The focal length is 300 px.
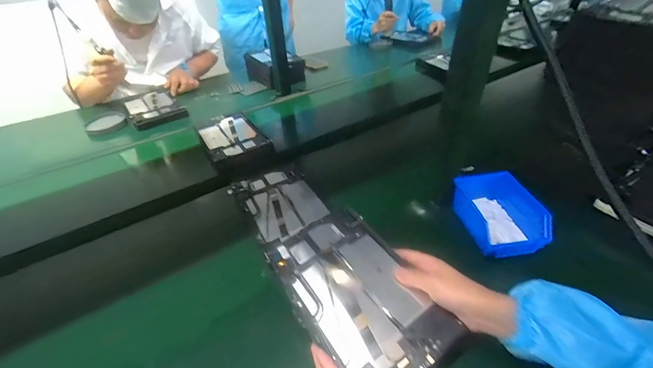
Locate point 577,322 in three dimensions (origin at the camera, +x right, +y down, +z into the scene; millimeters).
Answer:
(260, 144, 311)

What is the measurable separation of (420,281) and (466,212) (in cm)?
20.6

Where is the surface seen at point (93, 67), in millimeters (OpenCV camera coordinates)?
(-676, -338, 871)

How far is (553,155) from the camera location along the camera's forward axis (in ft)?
2.03

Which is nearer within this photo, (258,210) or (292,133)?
(258,210)

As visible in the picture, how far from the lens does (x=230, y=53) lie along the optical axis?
4.975 feet

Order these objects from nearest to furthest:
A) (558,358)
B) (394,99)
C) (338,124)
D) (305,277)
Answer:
(558,358) < (305,277) < (394,99) < (338,124)

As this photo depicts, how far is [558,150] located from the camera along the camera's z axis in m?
0.60

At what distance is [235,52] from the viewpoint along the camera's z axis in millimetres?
1482

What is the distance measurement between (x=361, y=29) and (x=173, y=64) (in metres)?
0.90

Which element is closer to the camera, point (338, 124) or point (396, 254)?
point (396, 254)

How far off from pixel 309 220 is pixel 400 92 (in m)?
1.27

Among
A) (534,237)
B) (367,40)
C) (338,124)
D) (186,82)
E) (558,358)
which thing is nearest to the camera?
(558,358)

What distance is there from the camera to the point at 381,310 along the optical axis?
372 mm

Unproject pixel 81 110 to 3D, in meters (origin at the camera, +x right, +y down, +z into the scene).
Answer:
(-0.889, -0.266, 1.092)

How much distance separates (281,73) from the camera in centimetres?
100.4

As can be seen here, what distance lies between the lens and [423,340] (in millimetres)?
345

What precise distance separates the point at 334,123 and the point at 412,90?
573 mm

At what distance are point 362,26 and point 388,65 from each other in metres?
0.23

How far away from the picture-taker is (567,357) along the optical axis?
30.2 cm

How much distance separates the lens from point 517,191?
52.5 centimetres

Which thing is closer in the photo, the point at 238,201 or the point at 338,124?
the point at 238,201

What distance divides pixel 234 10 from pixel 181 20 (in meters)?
0.35
